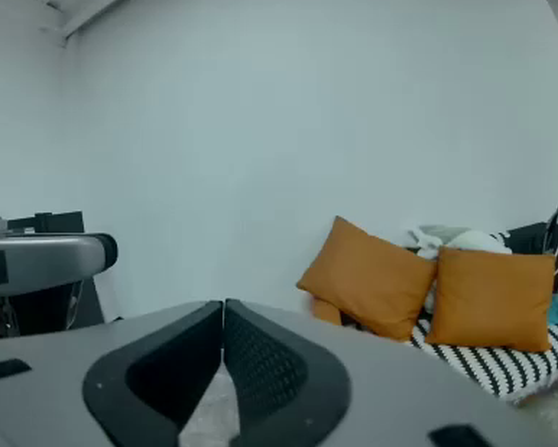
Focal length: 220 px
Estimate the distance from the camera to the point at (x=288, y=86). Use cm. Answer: 102.1 centimetres.
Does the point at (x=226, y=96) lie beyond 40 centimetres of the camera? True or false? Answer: True.
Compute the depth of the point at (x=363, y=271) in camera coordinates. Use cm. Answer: 94.4 centimetres.
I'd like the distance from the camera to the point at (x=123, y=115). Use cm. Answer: 115.1 centimetres.
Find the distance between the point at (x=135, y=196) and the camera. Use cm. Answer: 124.8 centimetres.
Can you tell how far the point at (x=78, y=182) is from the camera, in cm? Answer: 130.3 centimetres.
